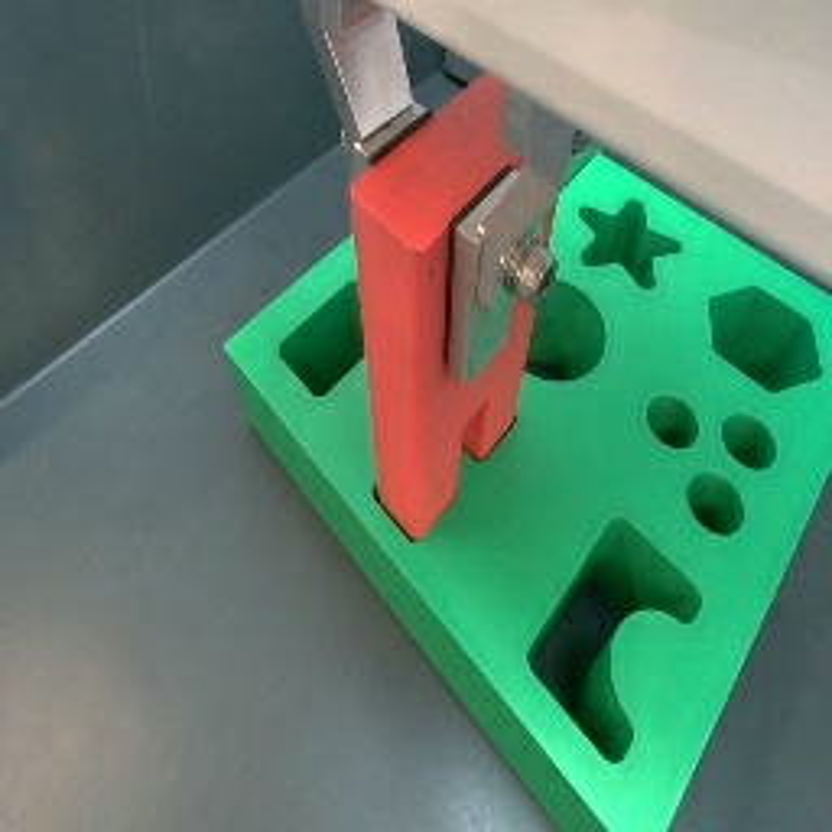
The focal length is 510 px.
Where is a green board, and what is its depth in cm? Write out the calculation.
Pixel: (596, 589)
Endpoints: (401, 615), (819, 295)
Size in the image = √((819 − 401)² + (615 − 295)²) = 526 px
Real size ≈ 23.8 cm
Distance from the camera = focal length × real size ÷ size in the image = 510 × 23.8 ÷ 526 = 23.1 cm
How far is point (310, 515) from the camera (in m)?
0.26
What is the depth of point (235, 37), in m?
0.33
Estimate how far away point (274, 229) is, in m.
0.36
